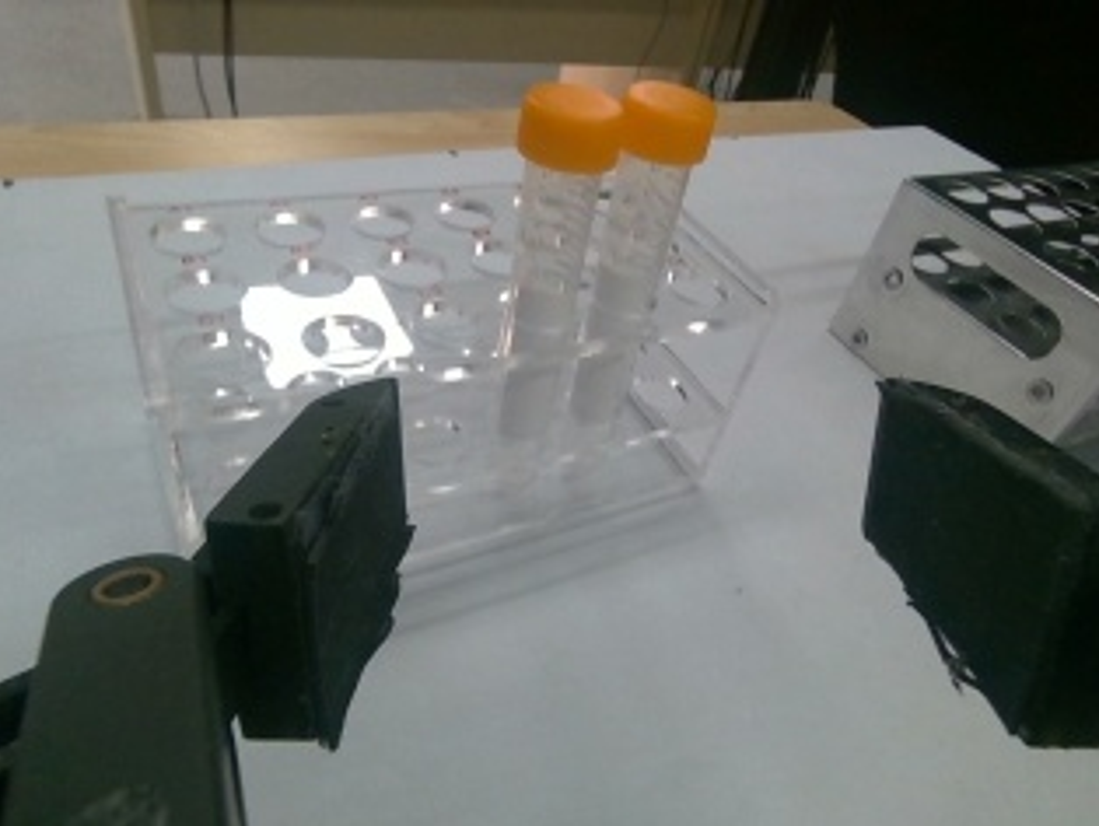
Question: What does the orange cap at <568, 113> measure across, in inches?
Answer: 0.8 inches

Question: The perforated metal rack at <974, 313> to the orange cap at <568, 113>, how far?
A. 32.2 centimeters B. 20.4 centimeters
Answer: B. 20.4 centimeters

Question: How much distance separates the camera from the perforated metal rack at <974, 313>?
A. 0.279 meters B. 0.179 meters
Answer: A. 0.279 meters

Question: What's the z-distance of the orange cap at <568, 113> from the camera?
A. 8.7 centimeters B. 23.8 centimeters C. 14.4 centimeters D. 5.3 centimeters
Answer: C. 14.4 centimeters

